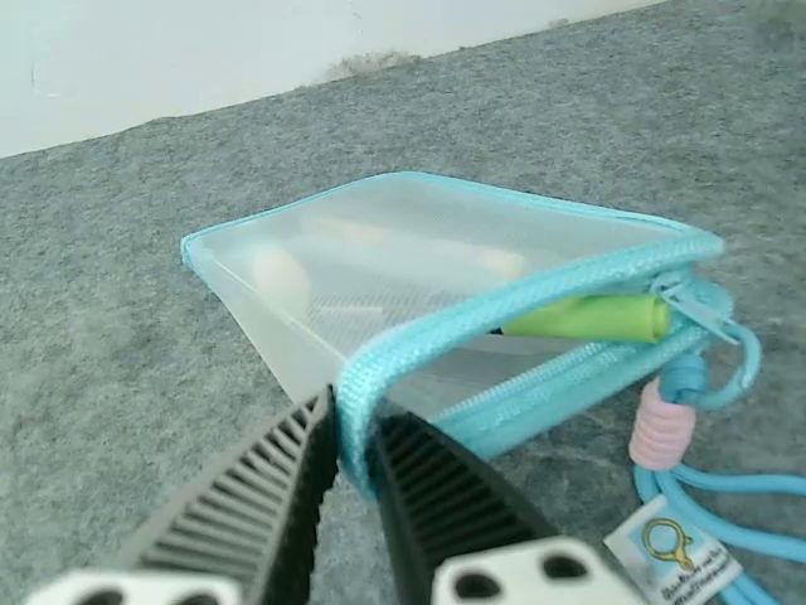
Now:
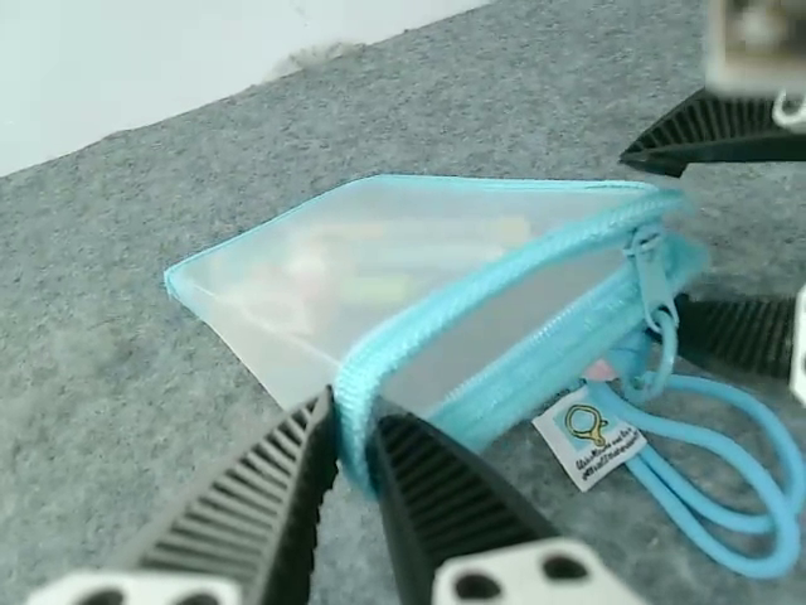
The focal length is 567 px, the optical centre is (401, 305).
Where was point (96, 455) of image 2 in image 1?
[99, 442]
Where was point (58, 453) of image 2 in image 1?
[61, 434]
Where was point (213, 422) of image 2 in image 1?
[226, 421]
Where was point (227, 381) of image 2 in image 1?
[245, 379]
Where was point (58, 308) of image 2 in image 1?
[80, 285]
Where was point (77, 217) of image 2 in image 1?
[110, 197]
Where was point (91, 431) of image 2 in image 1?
[97, 416]
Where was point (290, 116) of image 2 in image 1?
[337, 119]
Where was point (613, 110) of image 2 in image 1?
[674, 145]
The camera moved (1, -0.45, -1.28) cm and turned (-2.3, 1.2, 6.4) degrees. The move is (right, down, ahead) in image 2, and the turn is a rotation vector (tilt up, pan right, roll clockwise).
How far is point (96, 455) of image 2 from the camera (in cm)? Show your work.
In image 1: (99, 442)
Lens distortion: small
Without the rotation = (99, 442) rotated by (2.3, -1.2, -6.4) degrees = (103, 453)
Shift in x = 103 − 96 = 7 px, too small to triangulate
Depth by eye ≈ 23.8 cm
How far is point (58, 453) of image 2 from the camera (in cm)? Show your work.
In image 1: (61, 434)
Lens distortion: small
Without the rotation = (61, 434) rotated by (2.3, -1.2, -6.4) degrees = (63, 449)
Shift in x = 63 − 58 = 5 px, too small to triangulate
Depth by eye ≈ 24.3 cm
